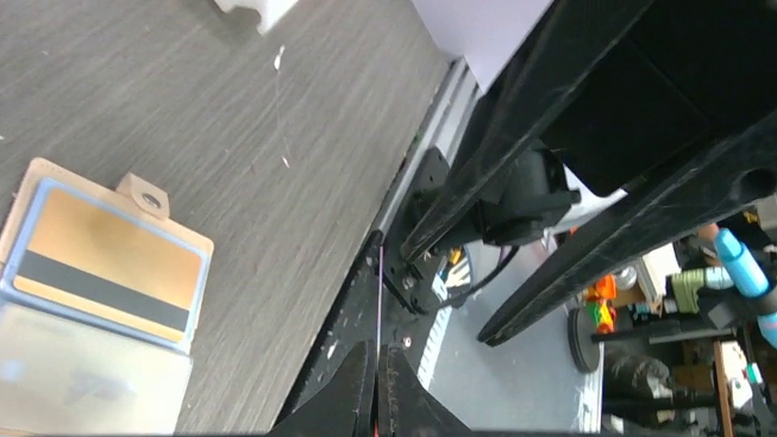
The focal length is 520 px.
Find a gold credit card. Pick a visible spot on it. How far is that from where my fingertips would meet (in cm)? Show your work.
Where the fingertips would meet: pixel (371, 350), depth ≈ 14.9 cm
Gold credit card: pixel (100, 267), depth ≈ 25.7 cm
Ahead = object depth - fingertip depth = 25.7 - 14.9 = 10.8 cm
Right of the fingertips ≈ -13.9 cm
Down from the fingertips ≈ -2.8 cm
Straight-line distance = sqrt(ahead^2 + right^2 + down^2) = sqrt(10.8^2 + (-13.9)^2 + (-2.8)^2) = 17.8 cm
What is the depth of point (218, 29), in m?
0.361
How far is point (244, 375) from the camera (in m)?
0.323
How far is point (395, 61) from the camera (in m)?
0.554
